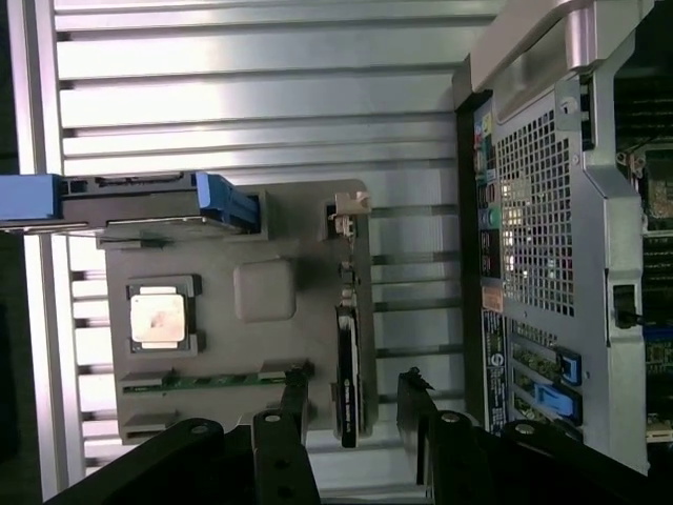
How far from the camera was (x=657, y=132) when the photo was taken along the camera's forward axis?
0.332m

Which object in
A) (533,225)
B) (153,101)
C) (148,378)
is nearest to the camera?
(533,225)

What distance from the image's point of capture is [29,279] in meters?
0.343

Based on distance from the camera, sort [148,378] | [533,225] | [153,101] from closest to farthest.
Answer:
[533,225] → [148,378] → [153,101]

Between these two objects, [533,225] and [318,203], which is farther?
[318,203]

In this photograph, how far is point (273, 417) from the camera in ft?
0.345

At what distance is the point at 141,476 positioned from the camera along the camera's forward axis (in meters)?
0.078

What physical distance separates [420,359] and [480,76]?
22.5cm

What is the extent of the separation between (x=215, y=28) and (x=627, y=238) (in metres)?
0.336

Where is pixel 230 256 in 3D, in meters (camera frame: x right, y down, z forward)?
(-0.086, -0.001, 0.340)

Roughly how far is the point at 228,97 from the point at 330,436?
0.983 feet

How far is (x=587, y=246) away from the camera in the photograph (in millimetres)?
197

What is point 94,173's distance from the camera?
0.350 m

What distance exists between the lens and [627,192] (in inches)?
7.30

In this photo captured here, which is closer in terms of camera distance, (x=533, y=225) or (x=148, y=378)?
(x=533, y=225)

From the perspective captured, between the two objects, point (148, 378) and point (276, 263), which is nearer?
point (276, 263)

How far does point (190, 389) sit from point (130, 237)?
0.123 m

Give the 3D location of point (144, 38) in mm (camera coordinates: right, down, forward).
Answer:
(-160, -184, 343)

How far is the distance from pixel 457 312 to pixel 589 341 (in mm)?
157

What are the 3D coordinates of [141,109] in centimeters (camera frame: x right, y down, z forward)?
(-16.3, -12.4, 34.5)

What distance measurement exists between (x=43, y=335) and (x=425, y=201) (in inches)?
13.45

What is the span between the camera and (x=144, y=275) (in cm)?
33.8

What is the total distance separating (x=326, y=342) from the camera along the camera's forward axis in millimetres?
346
